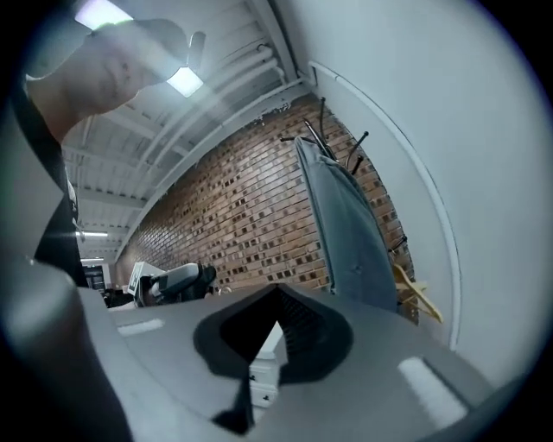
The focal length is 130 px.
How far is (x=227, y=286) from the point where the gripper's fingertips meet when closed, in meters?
1.189

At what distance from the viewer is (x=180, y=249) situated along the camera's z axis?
1339 millimetres

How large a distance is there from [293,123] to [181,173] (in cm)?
156.0

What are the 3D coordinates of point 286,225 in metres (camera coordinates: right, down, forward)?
(0.060, 0.044, 0.935)

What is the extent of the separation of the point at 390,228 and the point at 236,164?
135.7cm

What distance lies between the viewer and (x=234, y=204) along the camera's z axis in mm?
1110

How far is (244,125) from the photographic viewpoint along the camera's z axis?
1.191 m

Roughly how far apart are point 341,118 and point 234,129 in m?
1.082

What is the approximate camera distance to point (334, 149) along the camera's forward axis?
0.870 meters

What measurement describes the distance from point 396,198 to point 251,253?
110.5 centimetres

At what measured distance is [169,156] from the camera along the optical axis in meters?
1.367

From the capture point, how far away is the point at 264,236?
0.983 metres

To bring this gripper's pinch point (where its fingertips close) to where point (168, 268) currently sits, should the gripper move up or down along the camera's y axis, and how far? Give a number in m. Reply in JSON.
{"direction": "down", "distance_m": 0.626}

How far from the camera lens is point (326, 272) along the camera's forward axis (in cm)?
81.3

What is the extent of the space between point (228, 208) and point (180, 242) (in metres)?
0.857

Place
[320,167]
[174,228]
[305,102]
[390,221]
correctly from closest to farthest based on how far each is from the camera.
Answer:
[320,167] → [390,221] → [305,102] → [174,228]

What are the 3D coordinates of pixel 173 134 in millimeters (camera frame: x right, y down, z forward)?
(-1188, -970, 1074)

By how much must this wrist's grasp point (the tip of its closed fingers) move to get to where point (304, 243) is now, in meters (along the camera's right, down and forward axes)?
(0.190, 0.115, 0.774)

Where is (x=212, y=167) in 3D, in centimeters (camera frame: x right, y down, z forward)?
(-70.3, -56.1, 126.4)

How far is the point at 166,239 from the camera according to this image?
147.5 cm

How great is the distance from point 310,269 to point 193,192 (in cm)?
146.7

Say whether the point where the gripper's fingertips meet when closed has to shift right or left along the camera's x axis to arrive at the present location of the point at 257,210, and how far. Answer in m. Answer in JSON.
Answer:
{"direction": "left", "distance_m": 0.162}

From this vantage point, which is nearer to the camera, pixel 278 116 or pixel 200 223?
pixel 278 116

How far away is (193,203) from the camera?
1.309 metres

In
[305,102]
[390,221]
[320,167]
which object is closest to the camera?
[320,167]

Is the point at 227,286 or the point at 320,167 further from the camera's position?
the point at 227,286
